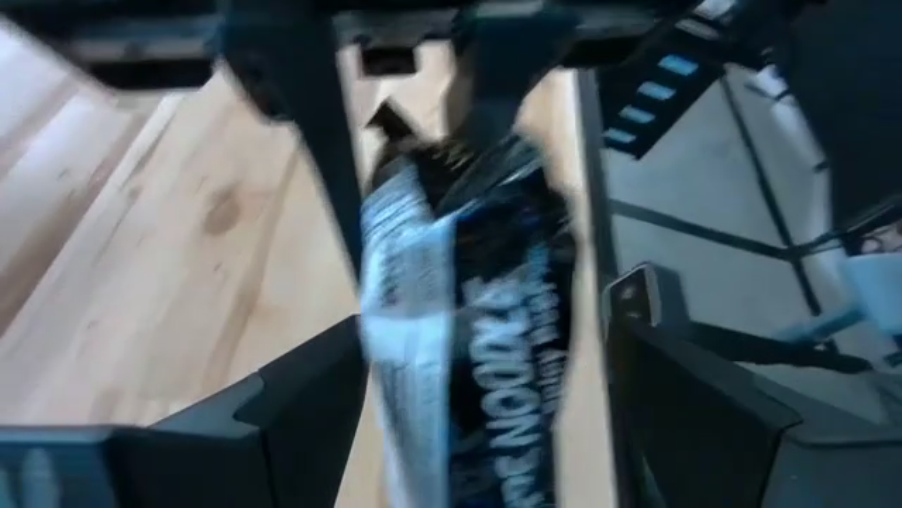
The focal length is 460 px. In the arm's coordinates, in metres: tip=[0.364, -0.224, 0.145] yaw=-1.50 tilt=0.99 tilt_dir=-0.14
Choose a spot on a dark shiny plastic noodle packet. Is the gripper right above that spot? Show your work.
Dark shiny plastic noodle packet: pixel (472, 332)
Going straight down, the gripper lands at: (381, 460)
Gap right in the image ≈ -0.017 m, ignoring height (the point only appears right of the landing spot because of the viewpoint)
Gap up in the image ≈ -0.015 m, ignoring height (the point only appears above the landing spot because of the viewpoint)
Image right, in the arm's axes = (cos(yaw), sin(yaw)) = (cos(-1.50), sin(-1.50)) = (0.071, -0.997)
Image up, in the arm's axes = (-sin(yaw), cos(yaw)) = (0.997, 0.071)
Move = gap right × image right + gap up × image up = -0.017 × (0.071, -0.997) + (-0.015) × (0.997, 0.071) = (-0.016, 0.016) m
New position = tip + move = (0.364, -0.224) + (-0.016, 0.016) = (0.348, -0.208) m
Length of the move = √((-0.016)² + 0.016²) = 0.023 m
Lined up (within 0.02 m)? 0.023 ≥ 0.02, so no
